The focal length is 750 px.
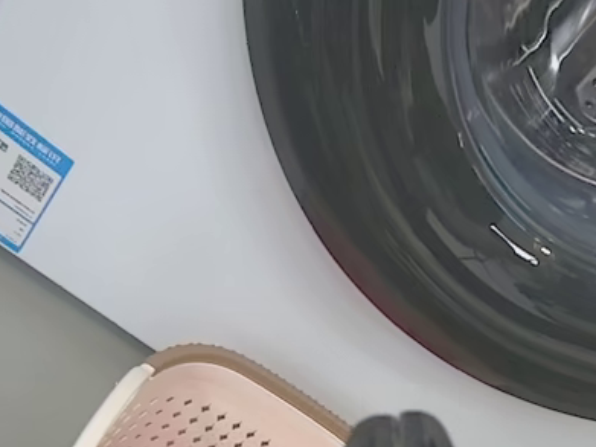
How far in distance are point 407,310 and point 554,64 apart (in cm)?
17.5

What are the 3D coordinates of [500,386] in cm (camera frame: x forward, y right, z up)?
(48.6, 13.7, -11.1)

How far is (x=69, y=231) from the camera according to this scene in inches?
22.30

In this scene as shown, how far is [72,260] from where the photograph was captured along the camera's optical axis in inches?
22.90

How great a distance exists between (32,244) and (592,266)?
403 millimetres

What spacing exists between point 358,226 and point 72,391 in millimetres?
265

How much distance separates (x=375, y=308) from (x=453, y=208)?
0.366 feet

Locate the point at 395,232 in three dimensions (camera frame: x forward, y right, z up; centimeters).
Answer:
(45.4, 5.9, -0.5)

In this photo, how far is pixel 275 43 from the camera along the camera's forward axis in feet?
1.346

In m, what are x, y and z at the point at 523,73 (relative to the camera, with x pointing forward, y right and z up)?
(0.433, 0.131, 0.087)

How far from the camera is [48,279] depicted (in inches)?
24.33

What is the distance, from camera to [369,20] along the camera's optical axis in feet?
1.316

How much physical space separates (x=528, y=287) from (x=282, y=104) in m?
0.185

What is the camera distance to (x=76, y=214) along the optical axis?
556 millimetres

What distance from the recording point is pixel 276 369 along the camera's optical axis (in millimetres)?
586

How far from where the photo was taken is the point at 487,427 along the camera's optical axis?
55.7cm

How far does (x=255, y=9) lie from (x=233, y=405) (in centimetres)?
25.5

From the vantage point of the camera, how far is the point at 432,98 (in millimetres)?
425
